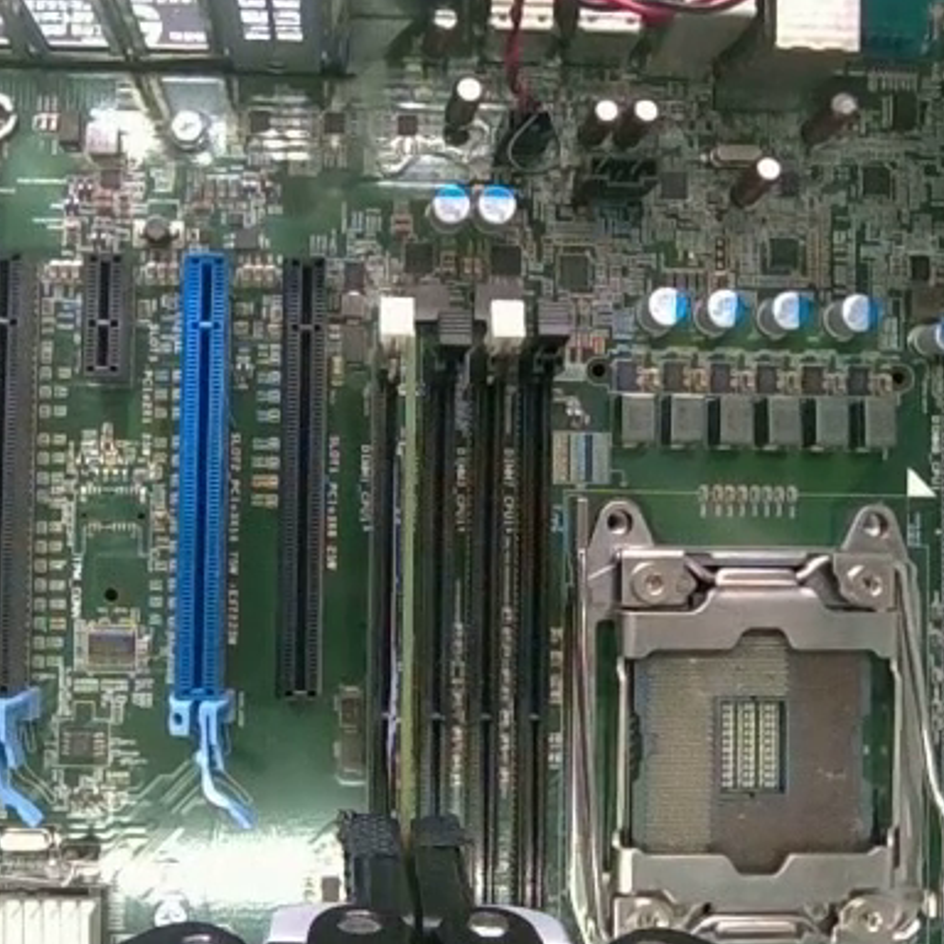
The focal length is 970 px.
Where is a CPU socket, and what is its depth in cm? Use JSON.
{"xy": [758, 800], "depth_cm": 20.2}
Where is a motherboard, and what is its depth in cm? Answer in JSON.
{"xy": [212, 468], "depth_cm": 19.8}
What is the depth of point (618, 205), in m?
0.209
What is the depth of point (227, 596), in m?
0.203
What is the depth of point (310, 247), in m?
0.207
